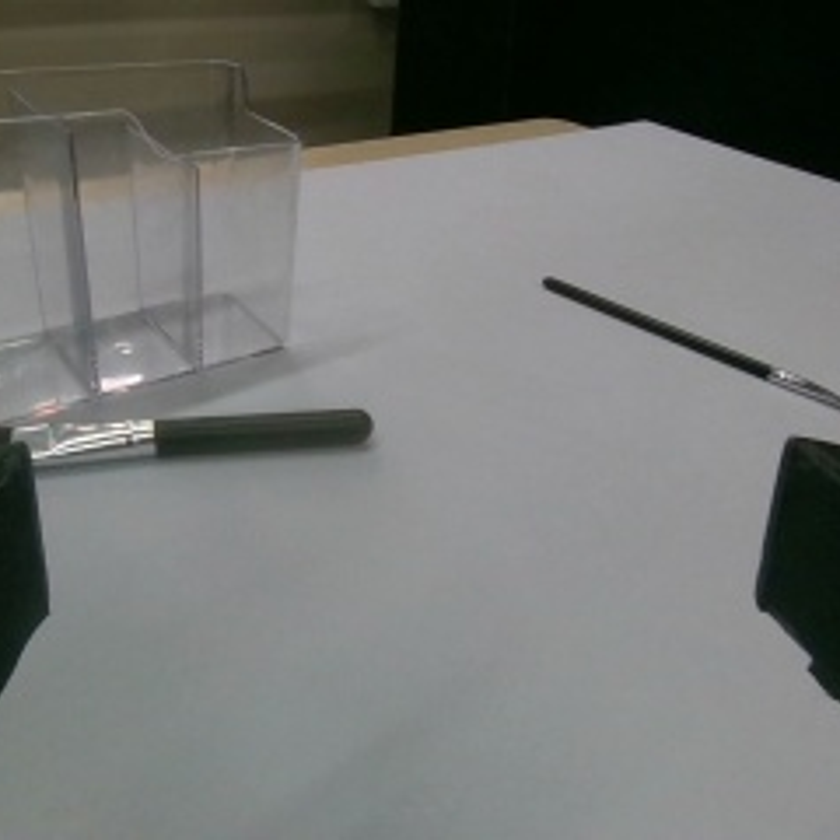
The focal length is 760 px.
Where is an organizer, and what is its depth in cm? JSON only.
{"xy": [96, 187], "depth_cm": 23.2}
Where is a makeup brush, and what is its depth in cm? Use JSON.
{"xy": [295, 428], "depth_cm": 25.9}
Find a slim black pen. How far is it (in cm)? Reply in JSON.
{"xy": [673, 334], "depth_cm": 35.0}
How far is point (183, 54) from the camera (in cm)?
154.9
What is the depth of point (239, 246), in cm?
27.5
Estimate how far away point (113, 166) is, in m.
0.232
